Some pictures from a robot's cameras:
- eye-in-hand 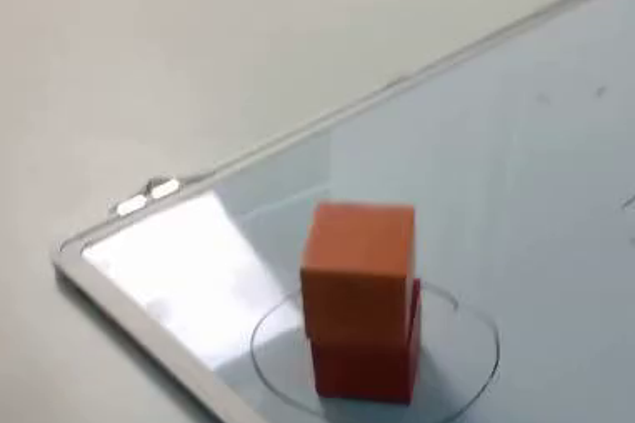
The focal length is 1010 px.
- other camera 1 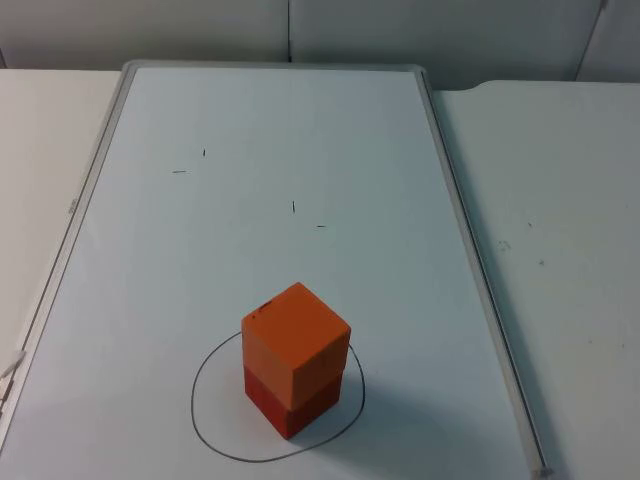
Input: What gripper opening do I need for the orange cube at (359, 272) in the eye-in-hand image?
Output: about 5.1 cm
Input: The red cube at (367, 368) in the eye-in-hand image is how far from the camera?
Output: about 50.4 cm
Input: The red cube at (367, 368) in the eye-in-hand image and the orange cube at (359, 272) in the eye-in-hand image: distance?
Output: about 6.7 cm
